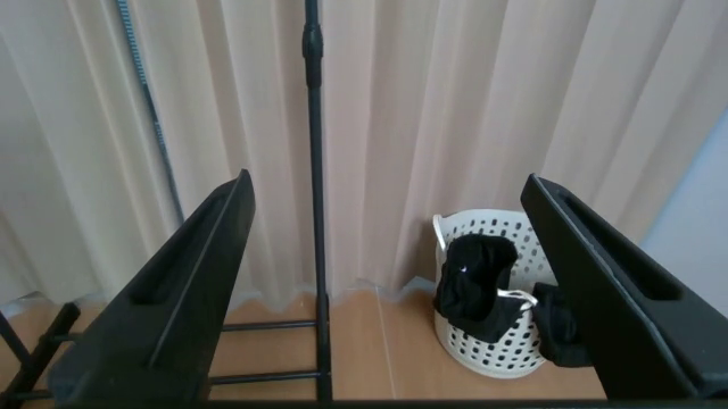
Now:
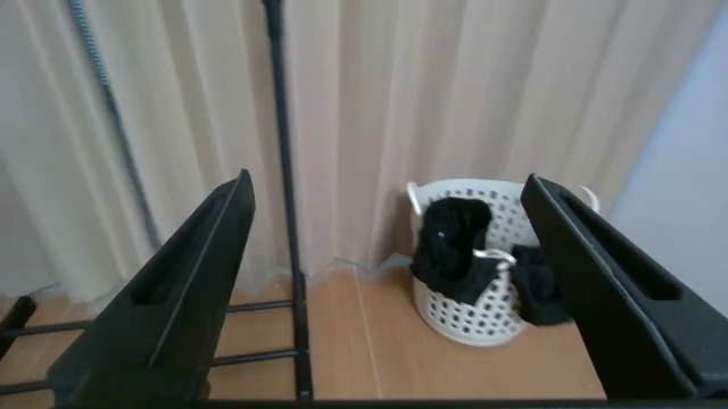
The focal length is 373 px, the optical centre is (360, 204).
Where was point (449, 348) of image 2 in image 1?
[468, 377]
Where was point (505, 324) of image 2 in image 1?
[525, 359]
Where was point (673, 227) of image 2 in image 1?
[706, 269]
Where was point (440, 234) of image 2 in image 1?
[463, 269]
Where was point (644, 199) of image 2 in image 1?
[676, 236]
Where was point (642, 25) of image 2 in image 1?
[680, 65]
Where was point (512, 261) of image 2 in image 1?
[534, 302]
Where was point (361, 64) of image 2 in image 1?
[392, 99]
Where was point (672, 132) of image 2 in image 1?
[709, 171]
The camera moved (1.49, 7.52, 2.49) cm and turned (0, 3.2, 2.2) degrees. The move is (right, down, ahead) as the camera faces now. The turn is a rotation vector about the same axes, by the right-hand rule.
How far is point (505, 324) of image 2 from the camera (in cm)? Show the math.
Same point in image 1: (525, 359)
Lens distortion: small
Corrected for the turn = (525, 359) rotated by (0, -3.2, -2.2) degrees = (506, 350)
Disparity in y = 350 - 324 = 26 px
Pixels from centre = 350 - 204 = 146 px
Depth = (focal length * move down - pixels from centre * move ahead) / disparity = (373 * 7.52 - 146 * 2.49) / 26 = (2804.96 - 363.54) / 26 = 2441.42 / 26 = 93.9 cm
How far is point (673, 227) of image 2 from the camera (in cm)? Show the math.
Same point in image 1: (706, 269)
Lens distortion: small
Corrected for the turn = (706, 269) rotated by (0, -3.2, -2.2) degrees = (671, 254)
Disparity in y = 254 - 227 = 27 px
Pixels from centre = 254 - 204 = 50 px
Depth = (focal length * move down - pixels from centre * move ahead) / disparity = (373 * 7.52 - 50 * 2.49) / 27 = (2804.96 - 124.5) / 27 = 2680.46 / 27 = 99.3 cm
